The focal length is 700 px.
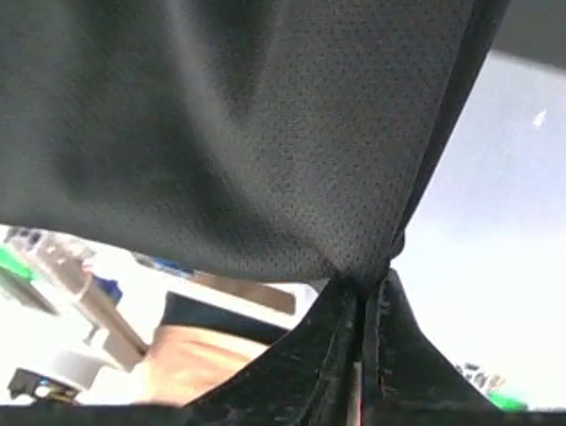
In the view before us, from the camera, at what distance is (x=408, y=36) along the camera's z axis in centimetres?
11.9

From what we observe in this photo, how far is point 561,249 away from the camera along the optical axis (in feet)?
1.169

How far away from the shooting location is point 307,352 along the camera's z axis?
0.318 ft

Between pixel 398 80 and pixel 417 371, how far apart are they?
54mm

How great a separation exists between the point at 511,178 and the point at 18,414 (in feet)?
0.998

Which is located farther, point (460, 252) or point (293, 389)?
point (460, 252)

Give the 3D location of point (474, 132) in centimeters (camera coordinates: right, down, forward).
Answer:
(8.4, -3.5, 29.6)

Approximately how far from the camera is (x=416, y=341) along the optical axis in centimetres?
9.9

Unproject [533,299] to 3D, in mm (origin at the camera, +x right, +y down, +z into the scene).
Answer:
(158, 55, 424)

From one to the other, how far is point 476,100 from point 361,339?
0.631 feet

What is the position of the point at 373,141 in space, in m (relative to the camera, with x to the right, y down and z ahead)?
(0.016, -0.013, 0.124)

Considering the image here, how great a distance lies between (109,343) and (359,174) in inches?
32.42

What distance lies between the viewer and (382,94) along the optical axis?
12.2 cm

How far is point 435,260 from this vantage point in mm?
423

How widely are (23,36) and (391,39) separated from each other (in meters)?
0.110

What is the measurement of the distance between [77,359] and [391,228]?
894 millimetres

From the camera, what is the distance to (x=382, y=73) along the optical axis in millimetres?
121

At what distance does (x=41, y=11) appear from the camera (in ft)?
0.618

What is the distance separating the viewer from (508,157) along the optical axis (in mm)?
301
